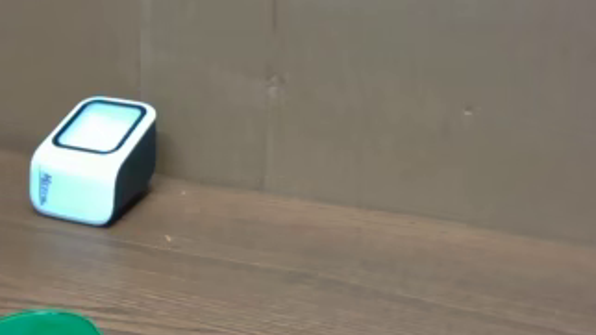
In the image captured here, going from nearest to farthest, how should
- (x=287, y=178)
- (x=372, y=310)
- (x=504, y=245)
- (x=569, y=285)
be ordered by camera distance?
(x=372, y=310) → (x=569, y=285) → (x=504, y=245) → (x=287, y=178)

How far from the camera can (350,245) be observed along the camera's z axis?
55.2 centimetres

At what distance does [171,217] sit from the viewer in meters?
0.574

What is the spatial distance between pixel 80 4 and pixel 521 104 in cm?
45.4

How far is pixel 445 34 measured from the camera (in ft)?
1.848

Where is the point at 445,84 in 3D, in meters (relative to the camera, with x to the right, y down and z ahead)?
(0.136, -0.076, 0.578)

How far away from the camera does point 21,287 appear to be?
0.438 m

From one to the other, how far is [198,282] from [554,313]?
0.916 ft

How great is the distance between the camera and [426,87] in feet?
1.912

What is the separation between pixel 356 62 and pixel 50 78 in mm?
347

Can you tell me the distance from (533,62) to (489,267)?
186 millimetres

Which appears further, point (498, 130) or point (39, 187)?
point (498, 130)

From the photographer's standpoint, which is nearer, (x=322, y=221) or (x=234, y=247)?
(x=234, y=247)

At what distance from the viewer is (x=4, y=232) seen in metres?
0.516

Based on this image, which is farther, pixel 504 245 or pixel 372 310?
pixel 504 245

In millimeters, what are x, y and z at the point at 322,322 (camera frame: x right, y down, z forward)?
(18, 114, 434)

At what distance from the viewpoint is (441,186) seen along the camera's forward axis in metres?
0.609

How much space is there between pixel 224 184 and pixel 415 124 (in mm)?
213

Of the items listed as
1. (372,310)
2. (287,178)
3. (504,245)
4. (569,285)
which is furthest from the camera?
(287,178)

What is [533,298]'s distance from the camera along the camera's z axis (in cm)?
49.3

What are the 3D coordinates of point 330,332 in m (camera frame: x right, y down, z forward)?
(0.023, 0.118, 0.425)

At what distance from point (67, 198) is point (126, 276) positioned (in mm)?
117

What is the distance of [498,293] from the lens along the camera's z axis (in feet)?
1.631
